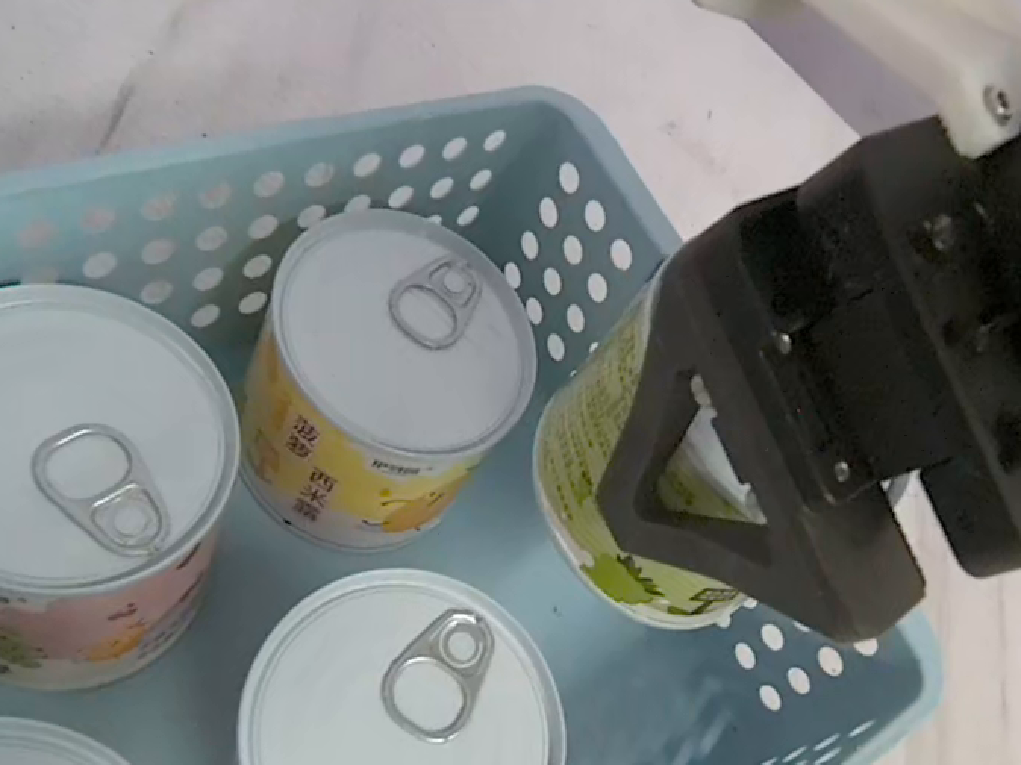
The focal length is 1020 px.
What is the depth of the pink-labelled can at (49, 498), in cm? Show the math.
Physical size ~ 9.2 cm
Edge pixels: (49, 287), (49, 688)
Size in pixels = 688 - 287 = 401 px
Distance = focal length * physical size / size in pixels = 1020 * 9.2 / 401 = 23.4 cm
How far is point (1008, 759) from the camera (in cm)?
39.6
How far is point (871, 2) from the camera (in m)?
0.182
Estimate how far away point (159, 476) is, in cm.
23.9
